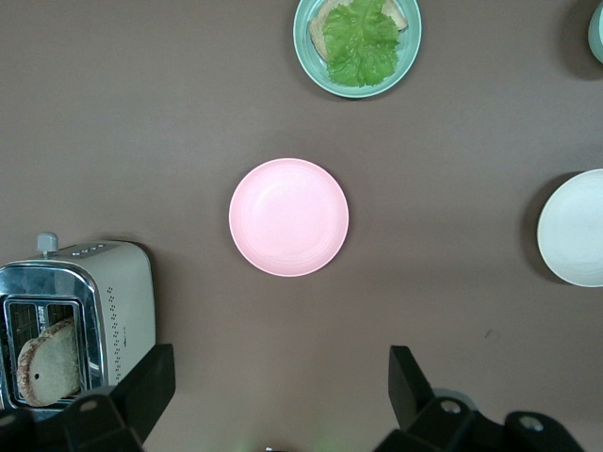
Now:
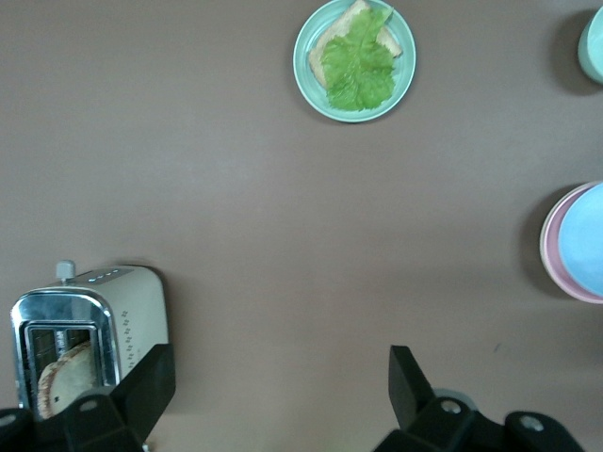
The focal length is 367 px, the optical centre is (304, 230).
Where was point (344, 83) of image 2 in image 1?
[346, 56]
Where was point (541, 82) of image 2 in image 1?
[548, 64]
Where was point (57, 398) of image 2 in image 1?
[37, 376]
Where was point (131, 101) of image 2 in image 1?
[119, 66]
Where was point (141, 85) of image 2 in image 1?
[131, 50]
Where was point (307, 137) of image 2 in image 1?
[305, 112]
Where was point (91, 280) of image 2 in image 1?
[75, 254]
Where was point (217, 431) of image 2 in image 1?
[204, 412]
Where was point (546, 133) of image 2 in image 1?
[550, 117]
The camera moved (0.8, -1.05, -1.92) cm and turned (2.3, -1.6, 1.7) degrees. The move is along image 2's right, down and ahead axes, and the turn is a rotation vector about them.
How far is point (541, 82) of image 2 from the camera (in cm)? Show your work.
Same point in image 1: (548, 64)
Lens distortion: small
Corrected for the turn = (548, 64) rotated by (-2.3, 1.6, -1.7) degrees = (554, 71)
Shift in x = 554 - 541 = 13 px
Pixels from centre = 554 - 304 = 250 px
Depth = (focal length * move right - pixels from centre * move ahead) / shift = (367 * 0.8 - 250 * (-1.92)) / 13 = (293.6 - (-480)) / 13 = 773.6 / 13 = 59.5 cm
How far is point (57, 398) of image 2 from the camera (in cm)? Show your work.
Same point in image 1: (37, 376)
Lens distortion: small
Corrected for the turn = (37, 376) rotated by (-2.3, 1.6, -1.7) degrees = (53, 398)
Shift in x = 53 - 57 = -4 px, too small to triangulate
Depth by eye: about 47.8 cm
